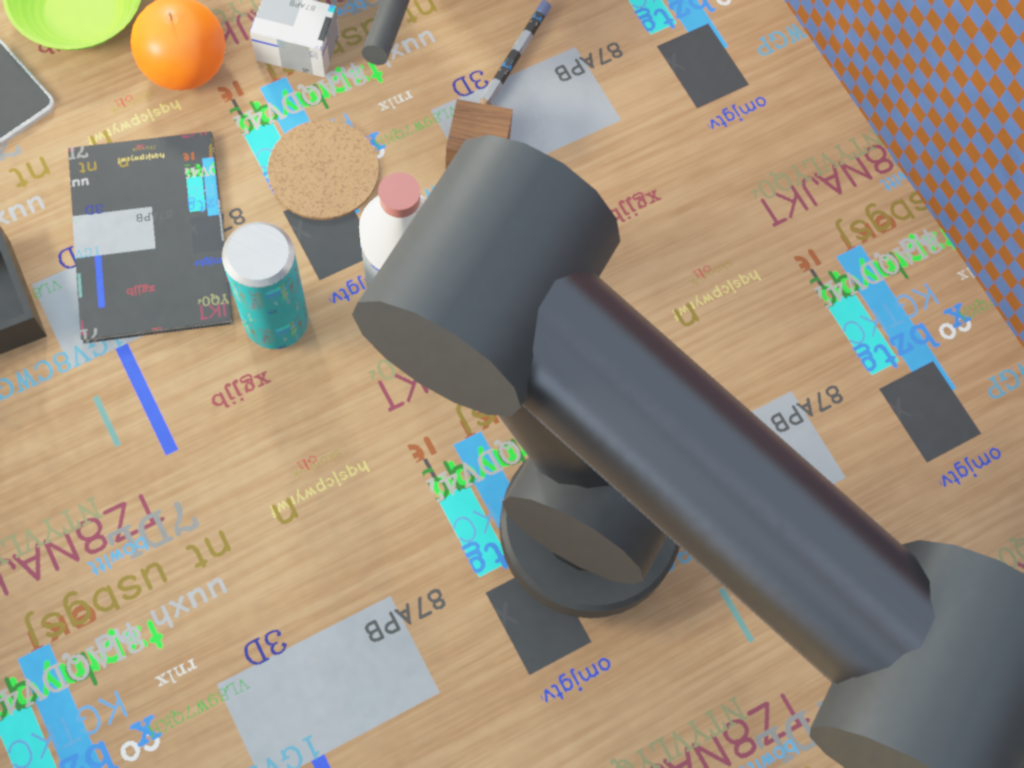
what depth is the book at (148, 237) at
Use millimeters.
1198
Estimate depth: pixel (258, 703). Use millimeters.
1082
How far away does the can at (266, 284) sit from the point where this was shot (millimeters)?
1057
